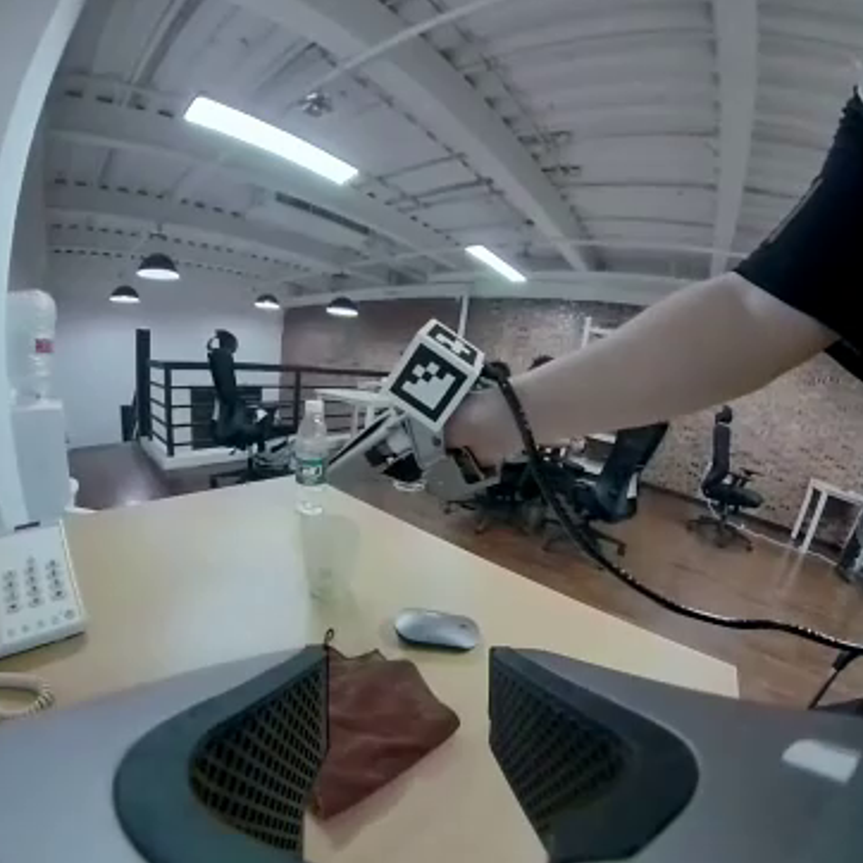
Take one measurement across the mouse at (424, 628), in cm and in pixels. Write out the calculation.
Real span ≈ 10.9 cm
Edge pixels: (393, 625), (481, 636)
Span in pixels = √((481 − 393)² + (636 − 625)²) = 89 px
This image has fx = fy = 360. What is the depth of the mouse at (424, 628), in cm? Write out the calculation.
Depth = focal length × real span ÷ span in pixels = 360 × 10.9 ÷ 89 = 44.1 cm
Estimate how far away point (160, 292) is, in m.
4.301
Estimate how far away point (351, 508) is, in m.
0.783
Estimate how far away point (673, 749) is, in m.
0.040
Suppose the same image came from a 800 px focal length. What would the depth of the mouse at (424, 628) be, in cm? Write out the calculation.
Depth = focal length × real span ÷ span in pixels = 800 × 10.9 ÷ 89 = 98.0 cm
